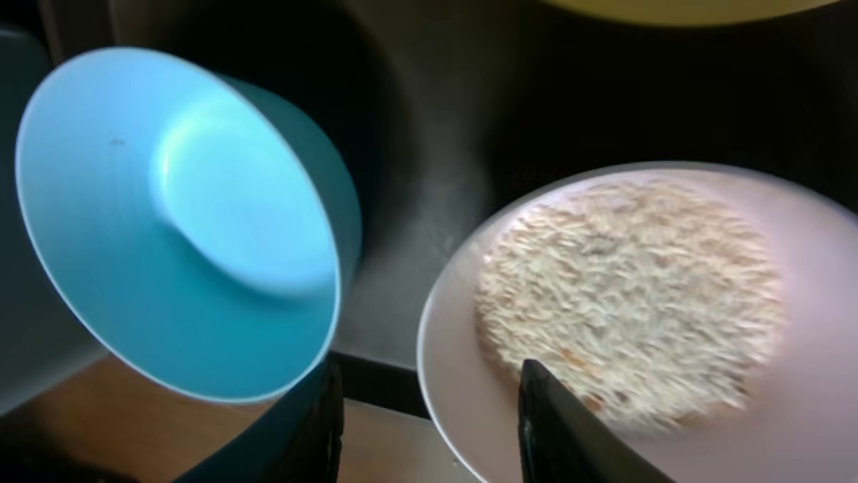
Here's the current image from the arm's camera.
lateral move to align with the white bowl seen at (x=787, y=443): right: 0.109 m
fingertip plane to the white bowl: 0.022 m
the white bowl up/down offset (gripper frame): down: 0.039 m
